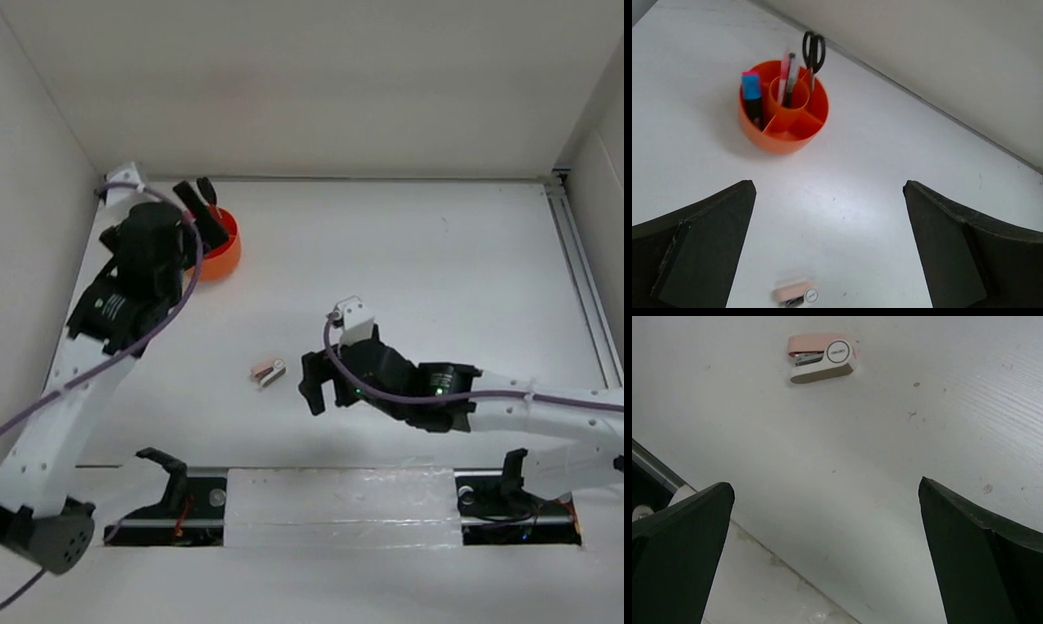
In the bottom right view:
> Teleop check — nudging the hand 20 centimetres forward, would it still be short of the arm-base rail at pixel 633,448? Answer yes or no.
No.
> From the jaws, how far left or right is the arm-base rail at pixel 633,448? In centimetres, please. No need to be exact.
23 centimetres left.
